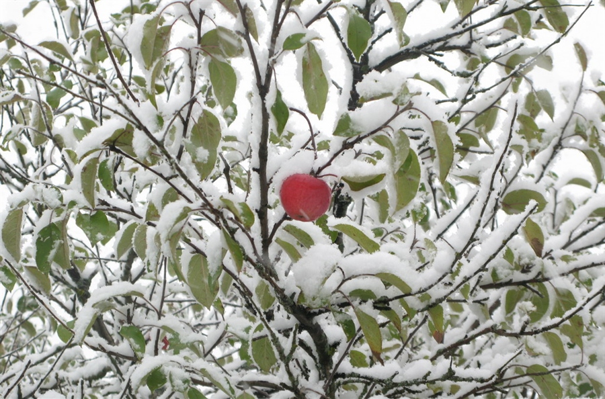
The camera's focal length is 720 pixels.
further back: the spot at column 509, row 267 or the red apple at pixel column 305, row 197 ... the spot at column 509, row 267
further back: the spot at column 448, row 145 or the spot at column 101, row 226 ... the spot at column 101, row 226
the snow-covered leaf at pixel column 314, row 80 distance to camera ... 87 cm
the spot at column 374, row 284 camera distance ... 91 cm
